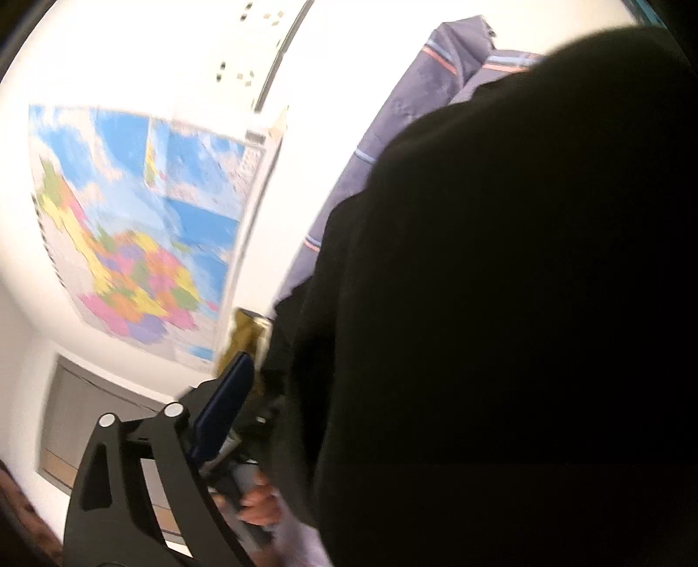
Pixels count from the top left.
> Would the point at (190, 89) be farther from the viewpoint than the point at (149, 247)? Write 1 for yes and 0 for no.
0
> Estimate the distance between the camera and the point at (292, 111).
11.1 inches.
> please estimate depth for the point at (395, 100)
9.9 inches.
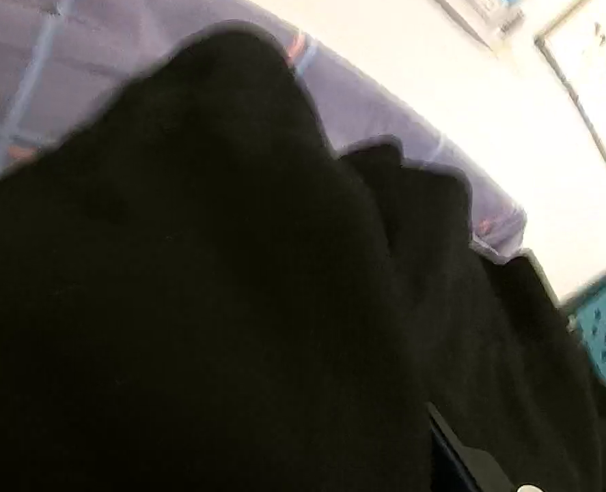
> Would the point at (604, 235) be farther from the viewpoint than the point at (286, 22)? Write 1 for yes and 0 for no.
1
> Estimate the distance between the camera and the point at (160, 43).
10.9 inches.
> please estimate depth for the point at (18, 18)
7.0 inches.
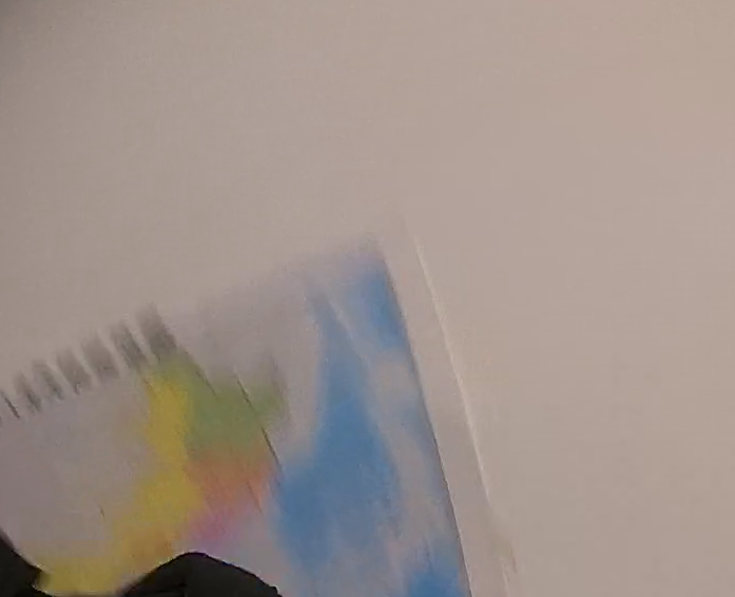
> Would the point at (387, 116) be farther from the viewpoint than the point at (633, 344)? Write 1 for yes and 0 for no.
1
> Estimate the distance between the camera and the point at (360, 68).
27.6 inches.
> please estimate depth for the point at (561, 234)
22.8 inches.
